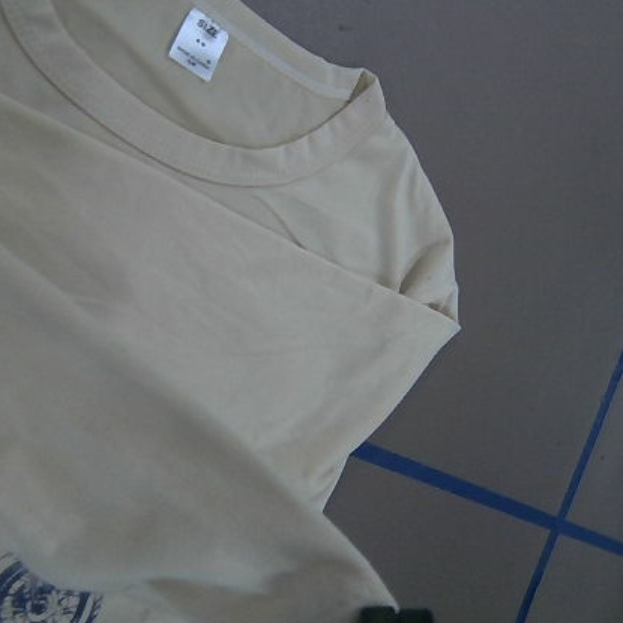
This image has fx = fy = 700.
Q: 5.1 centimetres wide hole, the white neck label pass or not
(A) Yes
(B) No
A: A
